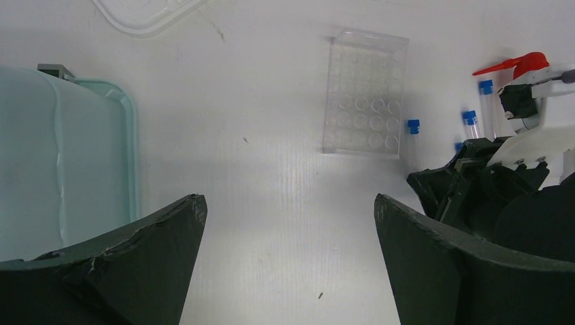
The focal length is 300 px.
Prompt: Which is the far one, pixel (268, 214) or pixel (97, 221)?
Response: Pixel (268, 214).

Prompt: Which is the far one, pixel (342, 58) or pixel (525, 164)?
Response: Pixel (342, 58).

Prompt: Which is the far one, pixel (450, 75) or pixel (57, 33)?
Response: Pixel (450, 75).

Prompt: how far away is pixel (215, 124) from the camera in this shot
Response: About 31.5 cm.

